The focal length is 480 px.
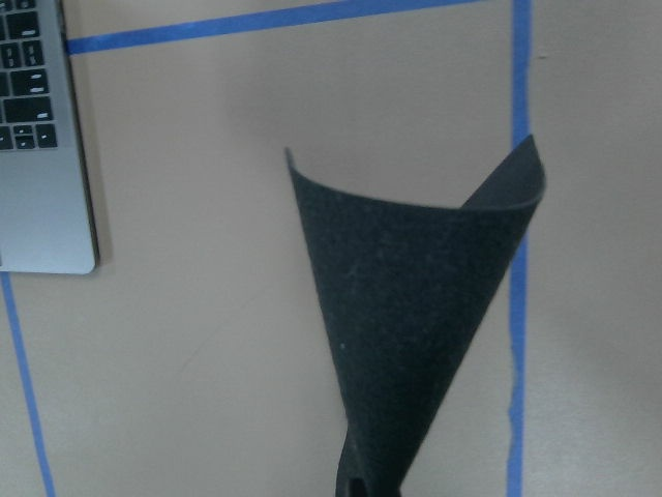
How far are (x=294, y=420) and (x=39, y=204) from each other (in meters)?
0.248

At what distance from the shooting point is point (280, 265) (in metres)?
0.327

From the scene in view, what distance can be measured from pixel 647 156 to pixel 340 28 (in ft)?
0.619

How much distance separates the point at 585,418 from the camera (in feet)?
0.995

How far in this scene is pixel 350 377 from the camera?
0.107 meters

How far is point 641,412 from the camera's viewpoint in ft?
0.966

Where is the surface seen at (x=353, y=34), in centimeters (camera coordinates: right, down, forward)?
(1.3, -12.6, 28.5)

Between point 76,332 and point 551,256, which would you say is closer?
point 551,256

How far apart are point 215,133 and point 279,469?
0.254 meters

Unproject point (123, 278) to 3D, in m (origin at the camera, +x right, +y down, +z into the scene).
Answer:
(-0.157, 0.024, 0.360)

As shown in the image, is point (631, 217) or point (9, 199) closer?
point (631, 217)

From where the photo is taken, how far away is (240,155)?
0.317 meters

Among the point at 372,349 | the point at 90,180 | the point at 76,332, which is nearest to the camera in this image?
the point at 372,349

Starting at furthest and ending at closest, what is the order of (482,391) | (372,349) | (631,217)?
(482,391)
(631,217)
(372,349)

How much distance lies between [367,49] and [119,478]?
39.5cm

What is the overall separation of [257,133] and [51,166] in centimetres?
15.8

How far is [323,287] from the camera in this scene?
4.33 inches

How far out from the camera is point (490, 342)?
1.005ft

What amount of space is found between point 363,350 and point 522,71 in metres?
0.229

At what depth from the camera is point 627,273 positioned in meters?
0.279

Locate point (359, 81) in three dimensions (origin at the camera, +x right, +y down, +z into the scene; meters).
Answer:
(0.017, -0.100, 0.290)

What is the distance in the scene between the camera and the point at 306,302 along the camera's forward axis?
329mm

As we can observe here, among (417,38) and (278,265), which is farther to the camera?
(278,265)
